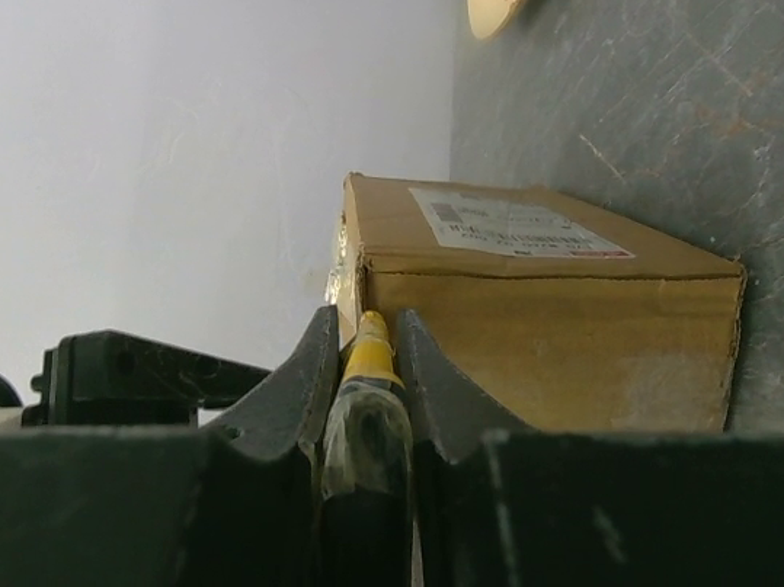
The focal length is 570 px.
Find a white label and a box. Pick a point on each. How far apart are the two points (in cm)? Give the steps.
White label: at (473, 223), depth ≈ 24.7 cm
Box: at (589, 318), depth ≈ 19.9 cm
Offset in the image plane ≈ 4.8 cm
Depth offset = 24.7 − 19.9 = 4.8 cm
Straight-line distance = √(offset in the image plane² + depth offset²) = √(4.8² + 4.8²) = 6.8 cm
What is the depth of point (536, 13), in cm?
45.0
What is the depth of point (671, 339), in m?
0.20
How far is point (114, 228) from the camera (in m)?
0.72
